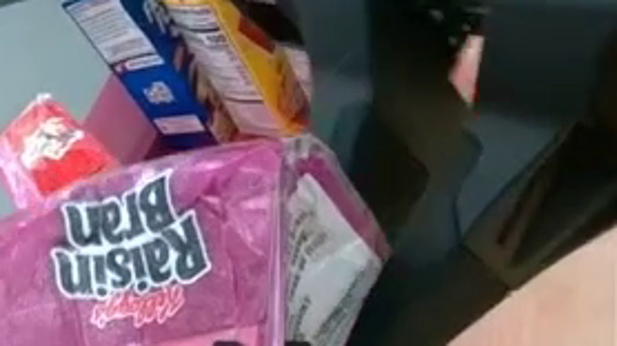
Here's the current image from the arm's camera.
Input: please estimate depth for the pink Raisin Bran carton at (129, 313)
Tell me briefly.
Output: About 10.7 cm from the camera.
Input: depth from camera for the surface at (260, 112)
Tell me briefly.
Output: About 40.3 cm.
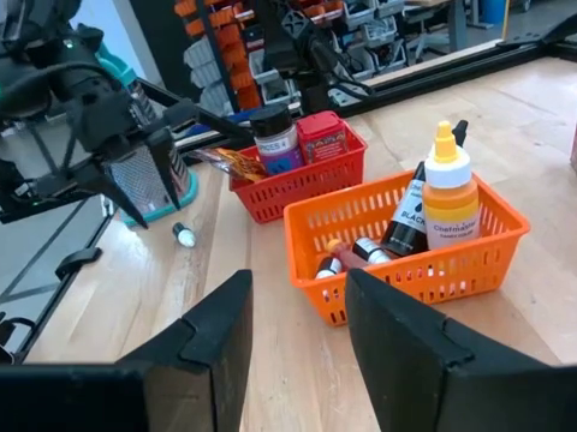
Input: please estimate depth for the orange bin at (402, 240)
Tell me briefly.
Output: About 30.7 cm from the camera.
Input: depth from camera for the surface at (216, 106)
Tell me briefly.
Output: About 300.6 cm.
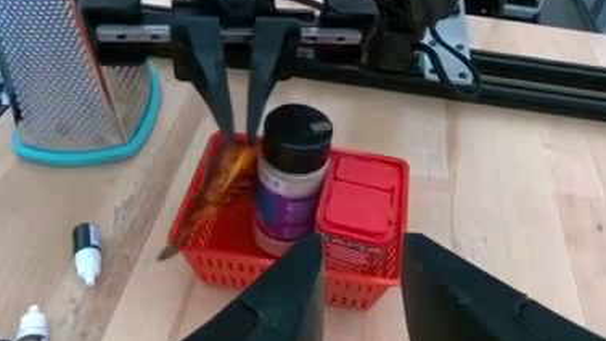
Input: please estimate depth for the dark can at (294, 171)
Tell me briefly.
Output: About 31.8 cm from the camera.
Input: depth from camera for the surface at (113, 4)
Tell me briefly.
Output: About 30.4 cm.
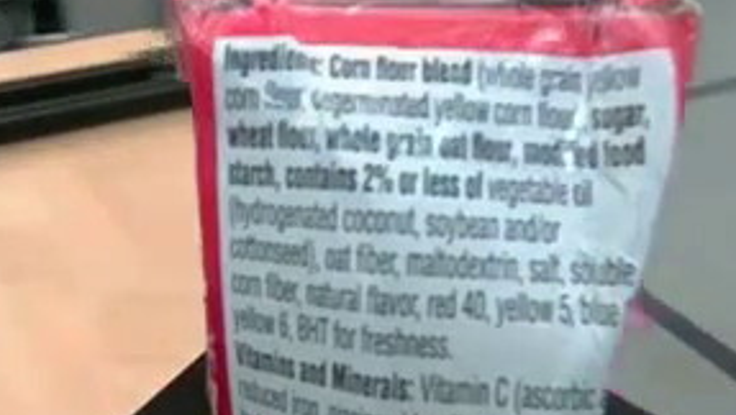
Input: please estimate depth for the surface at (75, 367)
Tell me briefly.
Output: About 40.8 cm from the camera.
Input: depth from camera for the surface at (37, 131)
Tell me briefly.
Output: About 61.4 cm.
